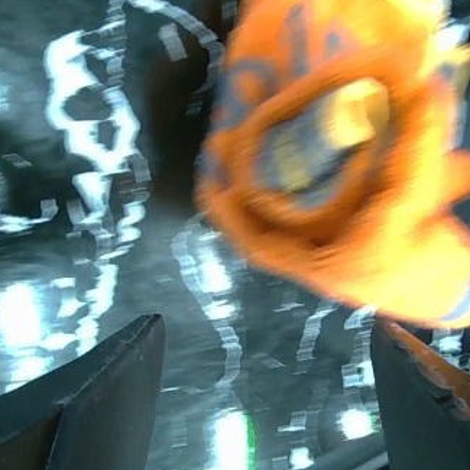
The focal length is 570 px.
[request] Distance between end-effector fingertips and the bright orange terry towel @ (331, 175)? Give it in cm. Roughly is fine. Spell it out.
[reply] five centimetres
